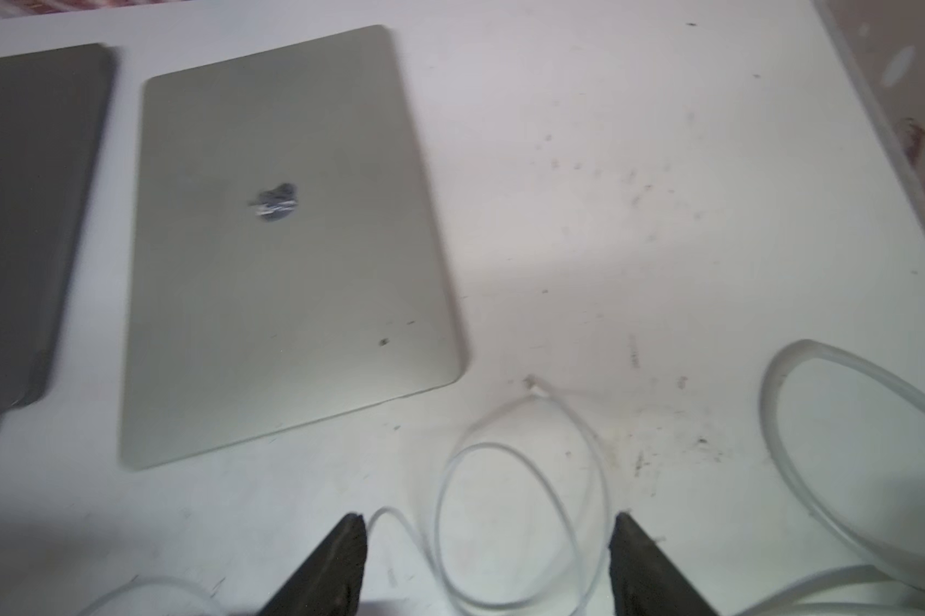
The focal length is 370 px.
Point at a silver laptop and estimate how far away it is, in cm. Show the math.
Position in the image: (291, 305)
Edge pixels: (132, 276), (430, 206)
Span in the image = √((430 − 132)² + (276 − 206)²) = 306 px
True span ≈ 21.7 cm
Distance from the camera = focal length × true span ÷ span in the image = 370 × 21.7 ÷ 306 = 26.2 cm
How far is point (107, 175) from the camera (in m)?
0.300
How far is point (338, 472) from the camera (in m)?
0.227
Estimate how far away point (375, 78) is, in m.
0.305
